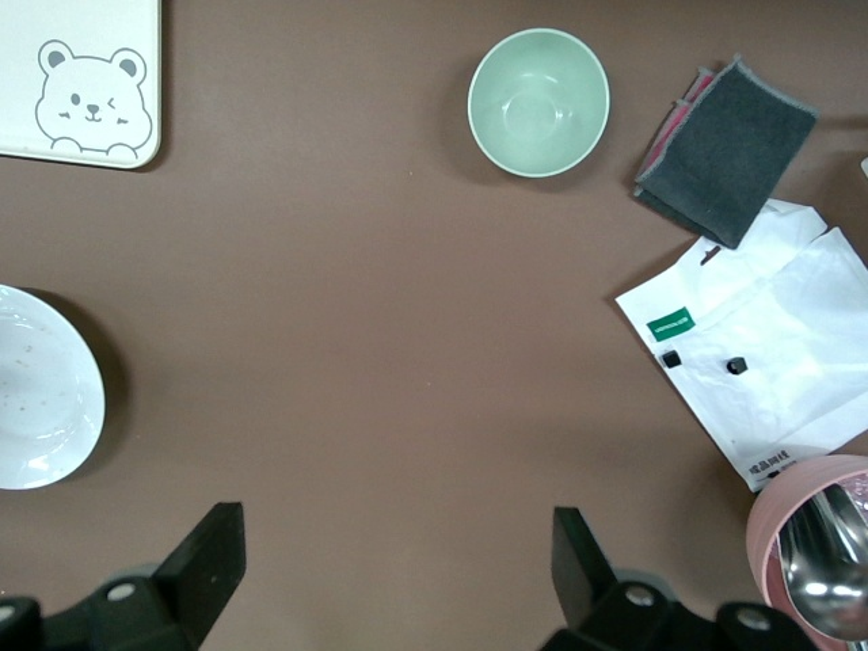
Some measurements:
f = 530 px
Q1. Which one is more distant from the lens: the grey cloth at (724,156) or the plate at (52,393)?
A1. The plate is deeper.

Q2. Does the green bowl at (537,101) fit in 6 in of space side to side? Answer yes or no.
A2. yes

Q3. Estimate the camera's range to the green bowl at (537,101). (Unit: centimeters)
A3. I'd estimate 48.7 cm.

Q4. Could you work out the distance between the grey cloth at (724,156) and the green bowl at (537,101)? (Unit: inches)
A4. Approximately 7.2 in.

